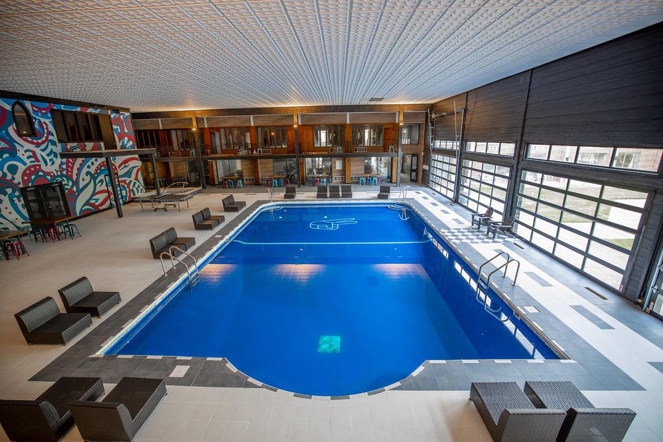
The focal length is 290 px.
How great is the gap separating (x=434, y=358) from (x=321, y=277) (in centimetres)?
376

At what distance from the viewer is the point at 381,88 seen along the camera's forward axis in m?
12.2

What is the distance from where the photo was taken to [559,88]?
7770 mm

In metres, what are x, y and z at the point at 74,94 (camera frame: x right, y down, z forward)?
(-9.79, -4.83, 11.05)

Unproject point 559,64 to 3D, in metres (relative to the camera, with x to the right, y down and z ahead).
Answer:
(6.06, -4.16, 7.72)

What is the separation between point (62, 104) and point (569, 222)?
1865 cm

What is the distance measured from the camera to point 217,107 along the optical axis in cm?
1756

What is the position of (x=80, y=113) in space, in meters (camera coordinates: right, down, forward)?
(-11.20, -4.80, 12.97)

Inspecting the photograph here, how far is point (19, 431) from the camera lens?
11.0ft

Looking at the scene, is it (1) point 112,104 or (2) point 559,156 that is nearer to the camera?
(2) point 559,156

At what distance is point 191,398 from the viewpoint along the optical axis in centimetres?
398

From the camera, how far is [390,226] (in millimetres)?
12656

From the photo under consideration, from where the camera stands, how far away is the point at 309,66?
320 inches

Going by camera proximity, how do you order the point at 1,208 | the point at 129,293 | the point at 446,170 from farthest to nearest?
1. the point at 446,170
2. the point at 1,208
3. the point at 129,293

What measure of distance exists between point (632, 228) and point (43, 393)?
34.4 ft

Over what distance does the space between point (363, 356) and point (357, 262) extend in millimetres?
3998

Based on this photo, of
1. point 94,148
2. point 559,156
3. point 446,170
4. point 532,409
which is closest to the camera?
point 532,409

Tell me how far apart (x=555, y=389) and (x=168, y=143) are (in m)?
24.0

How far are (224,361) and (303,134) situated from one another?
57.8ft

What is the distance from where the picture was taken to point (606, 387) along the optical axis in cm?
412

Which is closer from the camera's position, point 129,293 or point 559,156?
point 129,293

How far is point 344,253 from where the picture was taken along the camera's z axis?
32.1ft

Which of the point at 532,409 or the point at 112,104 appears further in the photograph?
the point at 112,104
